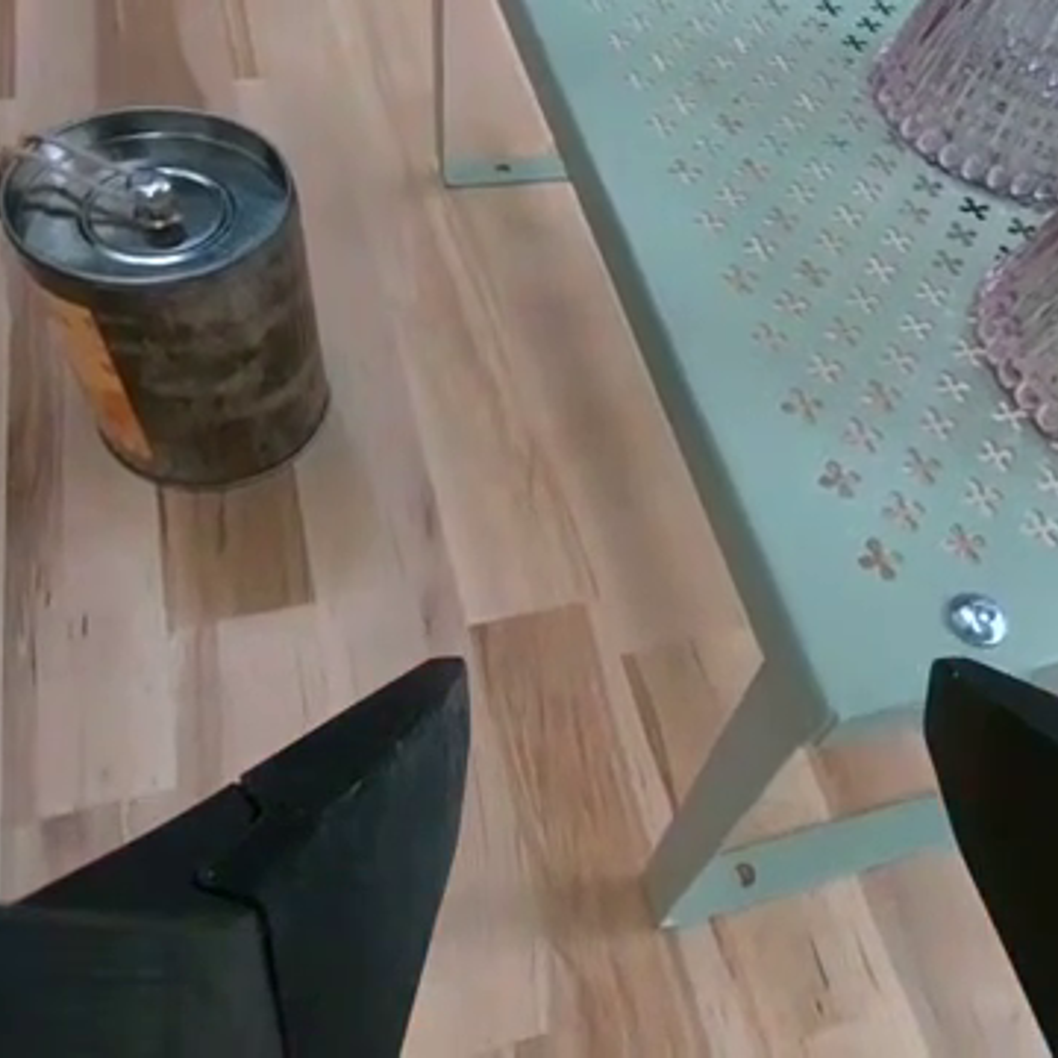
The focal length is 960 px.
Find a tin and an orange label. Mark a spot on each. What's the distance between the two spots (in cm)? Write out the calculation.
Tin: pixel (148, 210), depth ≈ 25.6 cm
Orange label: pixel (83, 339), depth ≈ 25.8 cm
Offset across the image ≈ 3.9 cm
Depth offset = 25.8 - 25.6 = 0.2 cm
Total distance = sqrt(offset across the image^2 + depth offset^2) = sqrt(3.9^2 + 0.2^2) = 3.9 cm
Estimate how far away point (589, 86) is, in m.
0.207
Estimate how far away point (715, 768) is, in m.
0.186
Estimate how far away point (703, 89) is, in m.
0.213
